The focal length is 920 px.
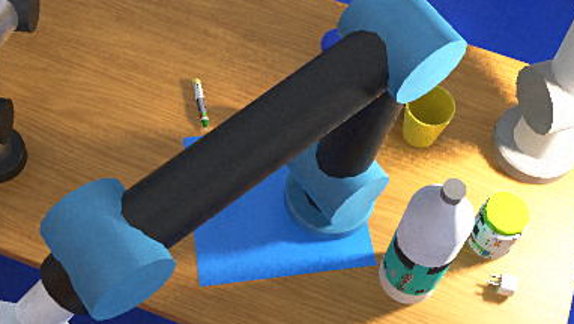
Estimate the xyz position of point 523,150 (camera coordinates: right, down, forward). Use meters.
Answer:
(0.380, -0.019, 1.493)

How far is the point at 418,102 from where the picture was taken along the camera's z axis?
150.9 centimetres

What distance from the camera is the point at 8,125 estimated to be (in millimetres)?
1352

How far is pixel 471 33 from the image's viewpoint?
2.38 metres

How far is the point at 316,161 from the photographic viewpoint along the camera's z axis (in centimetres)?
133.7

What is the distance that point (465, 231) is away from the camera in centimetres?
119.7

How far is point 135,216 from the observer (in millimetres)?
1019

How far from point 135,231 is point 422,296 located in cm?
53.1

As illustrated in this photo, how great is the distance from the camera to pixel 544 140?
4.725ft

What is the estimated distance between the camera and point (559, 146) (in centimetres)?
145.6

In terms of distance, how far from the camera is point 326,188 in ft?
4.37

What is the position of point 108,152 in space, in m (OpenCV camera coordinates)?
(-0.286, -0.016, 1.480)

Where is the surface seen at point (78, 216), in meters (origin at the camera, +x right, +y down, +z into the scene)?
(-0.227, 0.060, 1.009)
